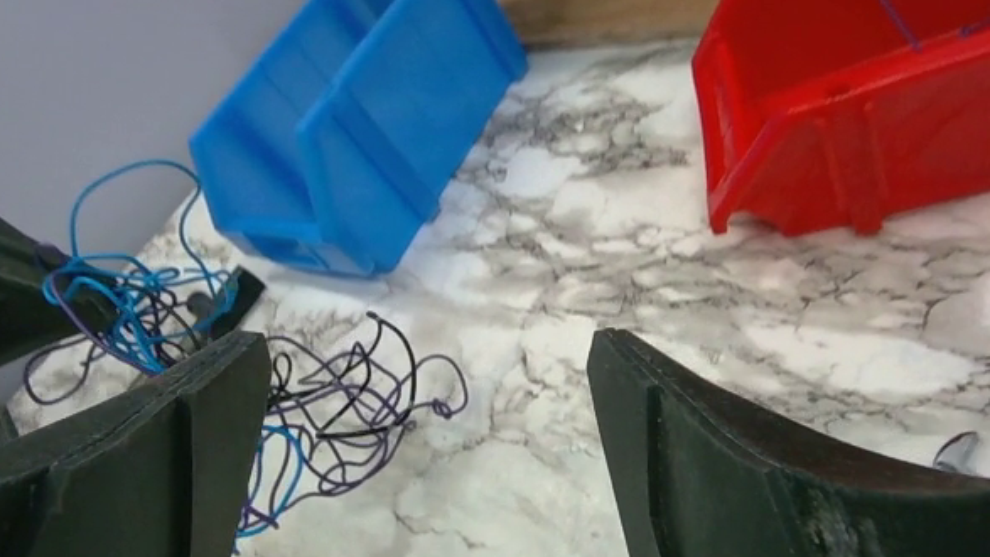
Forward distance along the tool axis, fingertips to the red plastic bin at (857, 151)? I'd say 3.9 inches.
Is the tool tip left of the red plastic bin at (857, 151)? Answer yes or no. Yes.
